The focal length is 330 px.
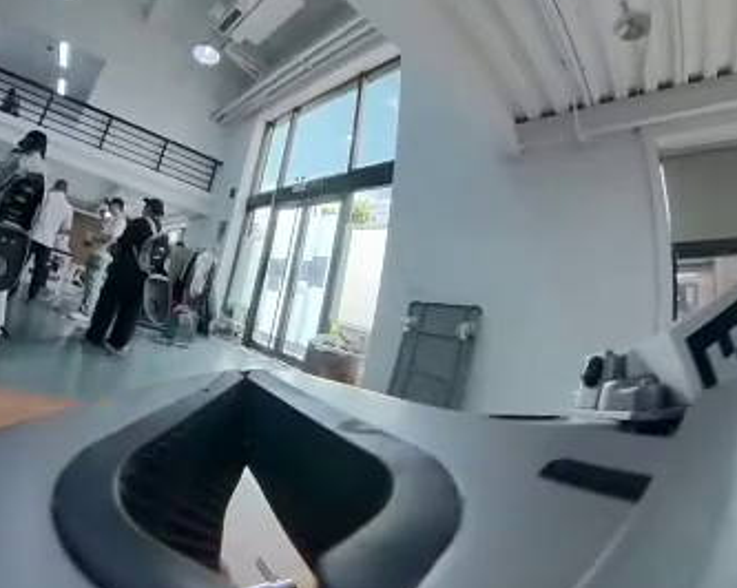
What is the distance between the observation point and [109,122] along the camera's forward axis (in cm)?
445.2

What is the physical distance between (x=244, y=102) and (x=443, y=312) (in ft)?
18.968

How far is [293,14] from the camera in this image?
447.3 centimetres

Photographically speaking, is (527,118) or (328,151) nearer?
(527,118)

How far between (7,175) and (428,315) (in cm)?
354.3

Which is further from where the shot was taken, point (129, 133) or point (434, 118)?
point (129, 133)

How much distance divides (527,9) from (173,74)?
6.837 m

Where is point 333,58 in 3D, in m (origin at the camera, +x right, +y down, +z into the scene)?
(-0.332, -3.783, 4.657)

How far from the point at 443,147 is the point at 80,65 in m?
7.446

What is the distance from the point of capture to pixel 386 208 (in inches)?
169.18

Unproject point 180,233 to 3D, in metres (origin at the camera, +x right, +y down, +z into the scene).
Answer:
(-4.229, -1.286, 6.734)

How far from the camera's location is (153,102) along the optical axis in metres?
5.093

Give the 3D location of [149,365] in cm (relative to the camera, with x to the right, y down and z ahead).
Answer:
(-190.9, 75.9, 265.2)

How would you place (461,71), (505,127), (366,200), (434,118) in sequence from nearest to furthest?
(461,71) → (505,127) → (434,118) → (366,200)

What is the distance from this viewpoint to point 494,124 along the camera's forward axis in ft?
8.619

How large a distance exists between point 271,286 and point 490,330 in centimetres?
350.1

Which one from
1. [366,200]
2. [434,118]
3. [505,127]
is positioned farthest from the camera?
[366,200]

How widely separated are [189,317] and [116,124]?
4.433 meters

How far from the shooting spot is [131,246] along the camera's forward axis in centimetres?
253.6

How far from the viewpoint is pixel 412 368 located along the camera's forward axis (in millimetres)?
3209

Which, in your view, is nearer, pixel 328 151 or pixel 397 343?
pixel 397 343

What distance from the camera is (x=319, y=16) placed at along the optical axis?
14.947 feet

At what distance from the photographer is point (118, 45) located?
413.6 centimetres
